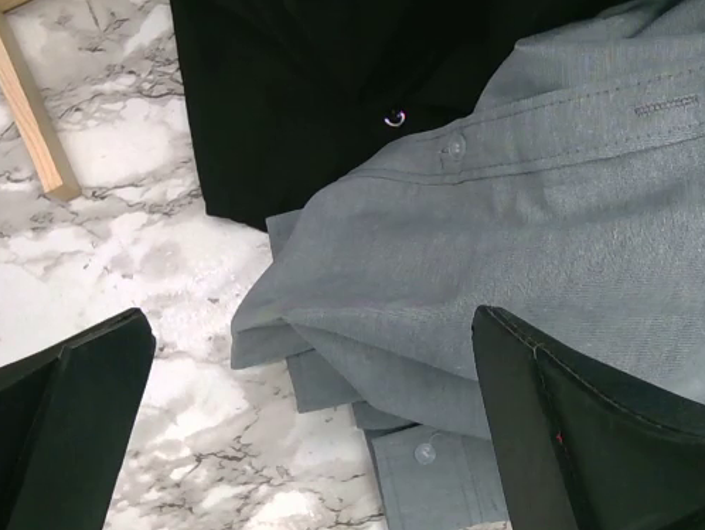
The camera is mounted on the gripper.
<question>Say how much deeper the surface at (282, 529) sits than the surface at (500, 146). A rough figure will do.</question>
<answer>That's about 86 mm.</answer>
